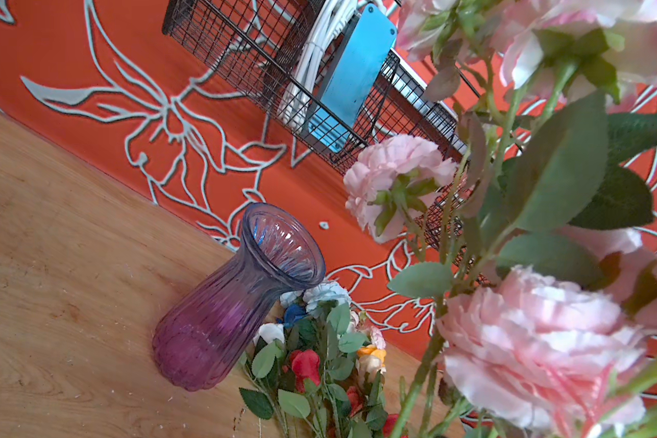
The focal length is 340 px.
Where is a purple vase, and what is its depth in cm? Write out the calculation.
Pixel: (204, 331)
Edge pixels: (176, 384), (300, 223)
Size in pixels = sqrt((300 - 176)^2 + (384 - 223)^2) = 203 px
Actual size: about 22.7 cm
Distance from the camera = focal length * actual size / size in pixels = 340 * 22.7 / 203 = 38.0 cm
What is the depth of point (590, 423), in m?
0.106
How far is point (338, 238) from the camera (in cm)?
67.3
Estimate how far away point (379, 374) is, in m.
0.542
